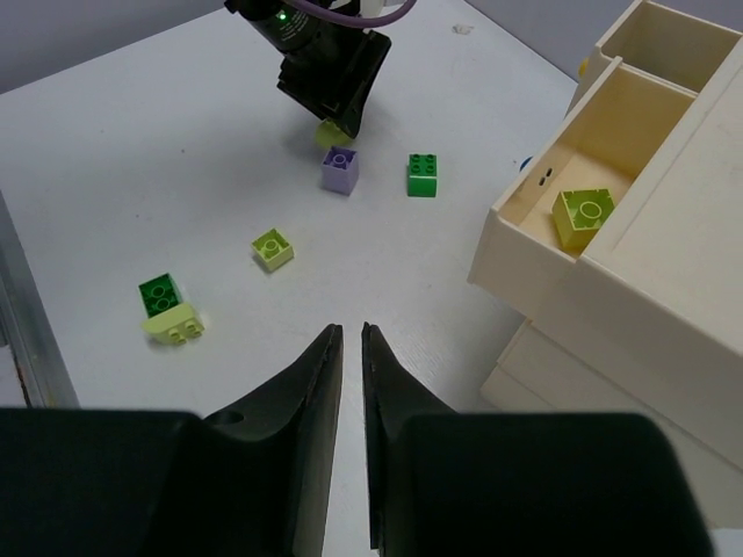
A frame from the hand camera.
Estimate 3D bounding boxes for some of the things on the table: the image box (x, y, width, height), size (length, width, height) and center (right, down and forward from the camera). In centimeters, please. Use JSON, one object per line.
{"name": "green toy block", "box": [138, 274, 43, 44], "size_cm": [3.7, 3.5, 2.2], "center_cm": [-21.1, 2.0, 45.9]}
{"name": "green toy block", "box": [252, 229, 42, 43], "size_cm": [3.5, 3.3, 2.1], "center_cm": [-10.3, -2.8, 48.3]}
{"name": "green toy block", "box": [407, 154, 31, 43], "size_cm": [4.5, 3.3, 2.2], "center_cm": [5.8, -11.8, 52.7]}

